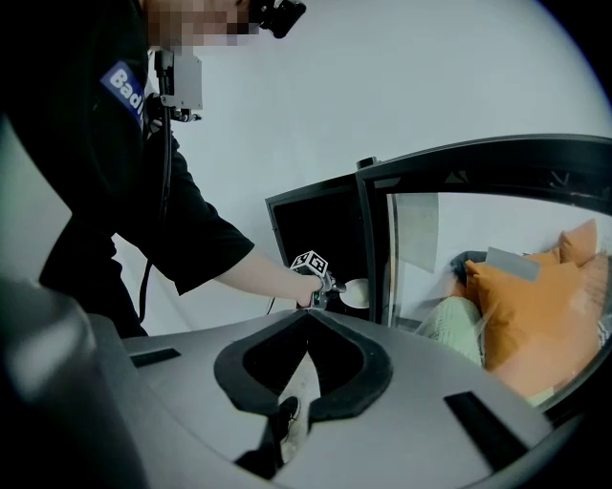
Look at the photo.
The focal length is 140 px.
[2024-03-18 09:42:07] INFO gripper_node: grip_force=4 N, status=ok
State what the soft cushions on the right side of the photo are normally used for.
Resting or leaning on comfortably
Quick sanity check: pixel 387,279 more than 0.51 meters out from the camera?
no
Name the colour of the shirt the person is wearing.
The person's shirt is black.
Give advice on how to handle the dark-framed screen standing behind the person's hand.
Hold it by its frame and avoid pressing on the screen surface.
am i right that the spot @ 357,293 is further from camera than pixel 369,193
yes
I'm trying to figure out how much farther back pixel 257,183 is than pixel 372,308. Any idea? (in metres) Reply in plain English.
The depth gap between pixel 372,308 and the farther pixel 257,183 is 0.51 meters.
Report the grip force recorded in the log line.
4 N
